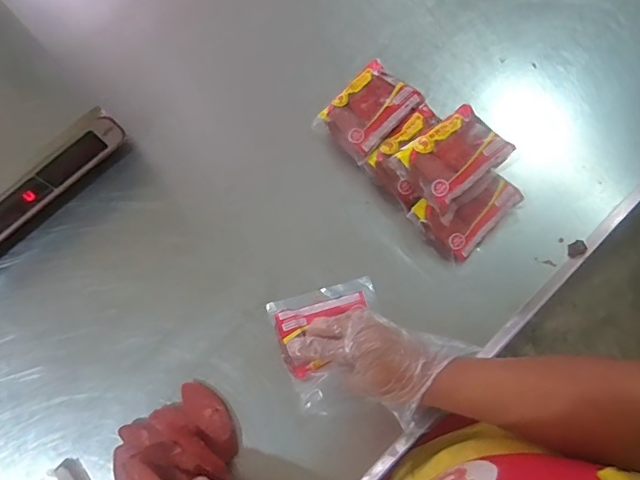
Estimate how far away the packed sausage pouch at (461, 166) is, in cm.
65.5
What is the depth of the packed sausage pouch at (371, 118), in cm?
71.6
